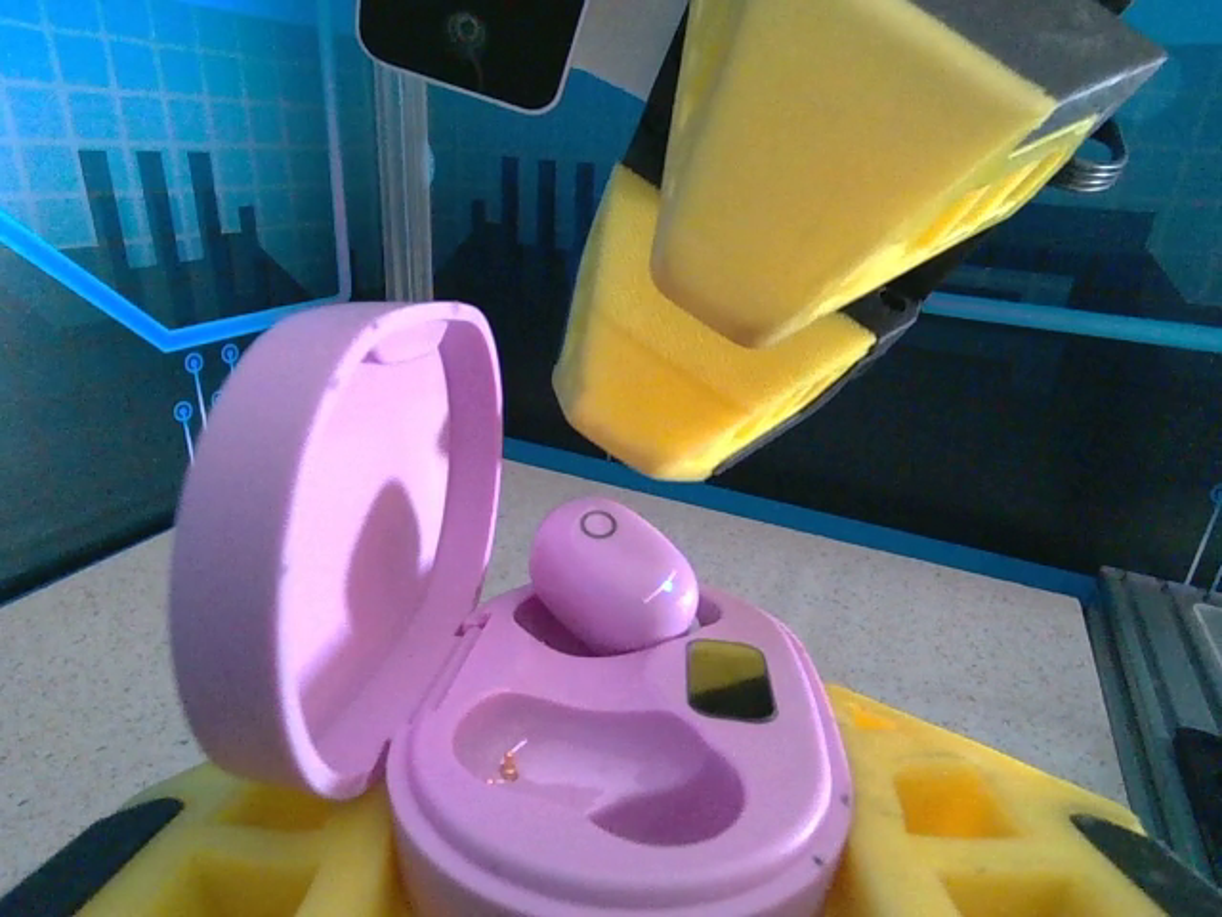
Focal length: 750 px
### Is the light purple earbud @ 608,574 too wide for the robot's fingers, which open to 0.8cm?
Yes.

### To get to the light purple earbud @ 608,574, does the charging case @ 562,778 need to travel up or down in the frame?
up

